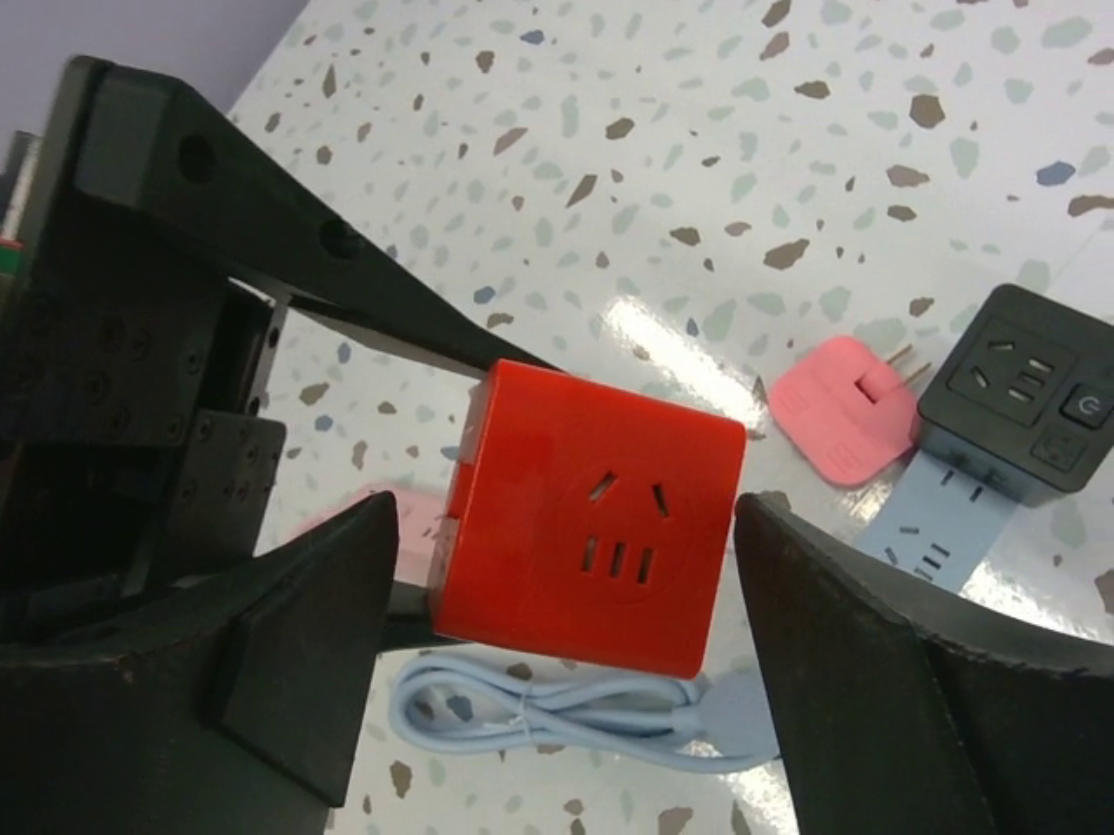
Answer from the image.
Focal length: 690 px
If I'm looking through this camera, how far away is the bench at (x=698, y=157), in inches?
About 15.9 in
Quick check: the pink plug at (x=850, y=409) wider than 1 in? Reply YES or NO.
YES
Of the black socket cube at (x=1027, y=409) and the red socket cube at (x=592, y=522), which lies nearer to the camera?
The red socket cube
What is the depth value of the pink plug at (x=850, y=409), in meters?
About 0.327 m
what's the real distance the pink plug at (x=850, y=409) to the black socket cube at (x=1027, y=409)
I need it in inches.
About 3.7 in
